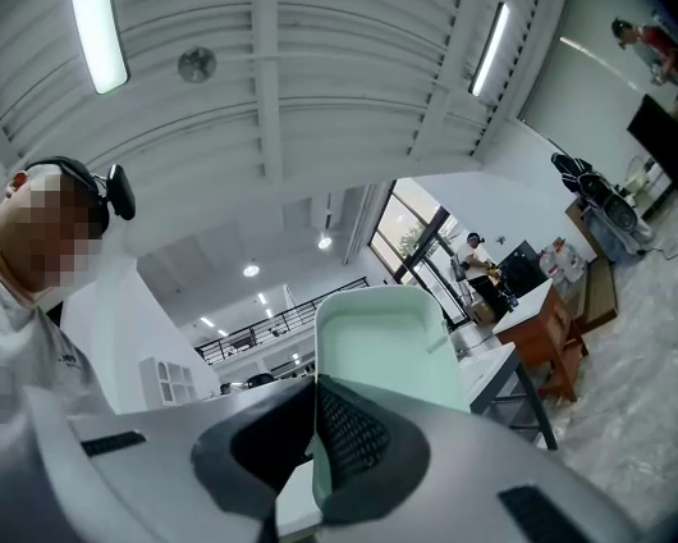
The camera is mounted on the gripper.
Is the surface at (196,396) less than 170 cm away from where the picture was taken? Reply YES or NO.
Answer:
NO
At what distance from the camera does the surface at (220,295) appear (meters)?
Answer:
Looks like 6.06 m.
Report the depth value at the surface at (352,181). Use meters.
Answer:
The depth is 1.96 m.
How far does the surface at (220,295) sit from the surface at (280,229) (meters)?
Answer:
They're about 3.18 m apart.
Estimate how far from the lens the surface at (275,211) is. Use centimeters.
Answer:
Roughly 548 cm from the viewpoint.
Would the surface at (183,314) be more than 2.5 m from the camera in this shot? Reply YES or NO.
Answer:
YES
